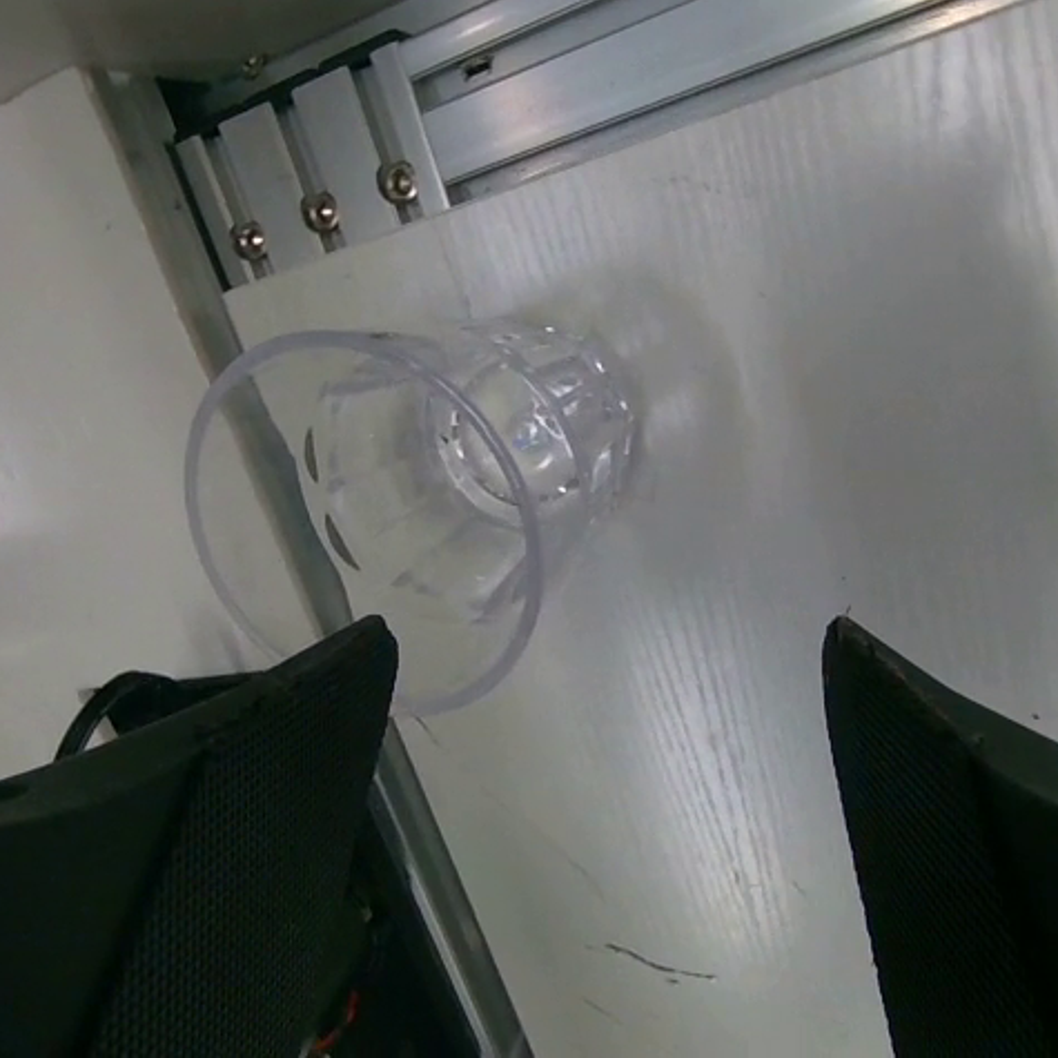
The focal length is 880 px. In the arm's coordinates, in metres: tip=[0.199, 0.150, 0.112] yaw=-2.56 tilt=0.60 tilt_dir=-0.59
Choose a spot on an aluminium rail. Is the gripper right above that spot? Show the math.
Aluminium rail: pixel (268, 172)
Going straight down, the gripper lands at: (712, 474)
Error right in the image: about -0.145 m
Error up in the image: about 0.081 m
Image right, in the arm's axes = (cos(yaw), sin(yaw)) = (cos(-2.56), sin(-2.56)) = (-0.836, -0.549)
Image up, in the arm's axes = (-sin(yaw), cos(yaw)) = (0.549, -0.836)
Move = error right * image right + error up * image up = -0.145 * (-0.836, -0.549) + 0.081 * (0.549, -0.836) = (0.166, 0.012) m
New position = tip + move = (0.199, 0.150) + (0.166, 0.012) = (0.365, 0.162) m
Distance to move = sqrt(0.166^2 + 0.012^2) = 0.166 m
Lined up (within 0.02 m)? 0.166 >= 0.02, so no
